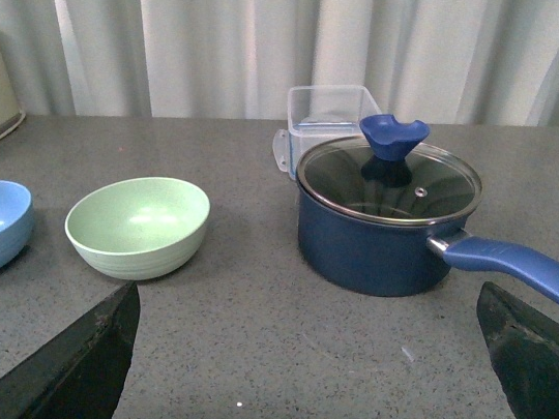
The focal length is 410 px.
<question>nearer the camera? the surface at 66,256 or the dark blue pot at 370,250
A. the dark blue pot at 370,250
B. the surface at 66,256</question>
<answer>A</answer>
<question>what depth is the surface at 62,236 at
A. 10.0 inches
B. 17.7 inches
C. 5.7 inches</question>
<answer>B</answer>
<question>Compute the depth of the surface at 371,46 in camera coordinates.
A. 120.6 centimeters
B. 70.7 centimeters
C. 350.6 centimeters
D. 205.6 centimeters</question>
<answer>B</answer>
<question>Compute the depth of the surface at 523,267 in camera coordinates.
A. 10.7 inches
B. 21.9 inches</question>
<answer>A</answer>
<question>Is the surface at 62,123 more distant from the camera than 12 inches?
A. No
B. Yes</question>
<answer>B</answer>
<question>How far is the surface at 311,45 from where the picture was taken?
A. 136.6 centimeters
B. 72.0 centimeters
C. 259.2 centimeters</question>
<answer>B</answer>
